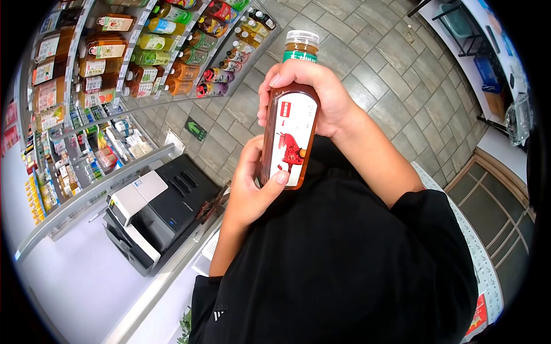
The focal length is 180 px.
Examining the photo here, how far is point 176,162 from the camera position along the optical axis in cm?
150.5

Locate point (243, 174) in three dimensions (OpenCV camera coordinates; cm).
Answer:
(-4.2, 0.9, 25.1)

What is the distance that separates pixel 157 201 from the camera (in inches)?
47.59

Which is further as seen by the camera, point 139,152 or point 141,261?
point 139,152

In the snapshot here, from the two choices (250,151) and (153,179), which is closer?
(250,151)

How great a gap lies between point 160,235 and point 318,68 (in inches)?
61.84

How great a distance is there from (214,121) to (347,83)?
117.6 centimetres

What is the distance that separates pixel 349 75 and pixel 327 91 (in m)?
1.18

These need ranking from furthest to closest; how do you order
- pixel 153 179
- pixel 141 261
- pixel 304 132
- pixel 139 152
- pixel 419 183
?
pixel 139 152, pixel 153 179, pixel 141 261, pixel 419 183, pixel 304 132

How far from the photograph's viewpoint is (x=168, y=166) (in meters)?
1.45

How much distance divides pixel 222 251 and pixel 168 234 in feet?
4.01

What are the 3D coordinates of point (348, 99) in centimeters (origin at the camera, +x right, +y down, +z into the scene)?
(8.7, -7.9, 18.0)

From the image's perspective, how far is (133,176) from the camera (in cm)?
162.9

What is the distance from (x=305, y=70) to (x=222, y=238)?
11.43 inches

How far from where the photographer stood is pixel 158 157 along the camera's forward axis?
1781 mm

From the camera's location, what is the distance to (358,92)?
1.09 meters

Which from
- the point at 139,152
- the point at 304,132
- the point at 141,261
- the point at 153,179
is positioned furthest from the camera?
the point at 139,152

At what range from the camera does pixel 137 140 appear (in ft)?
5.51

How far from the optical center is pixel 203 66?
83.9 centimetres

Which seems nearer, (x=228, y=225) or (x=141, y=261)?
(x=228, y=225)

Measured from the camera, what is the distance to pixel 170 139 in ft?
5.64

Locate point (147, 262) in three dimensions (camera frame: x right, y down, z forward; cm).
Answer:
(-90.9, 68.4, 90.1)

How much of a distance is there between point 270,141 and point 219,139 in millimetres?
1502
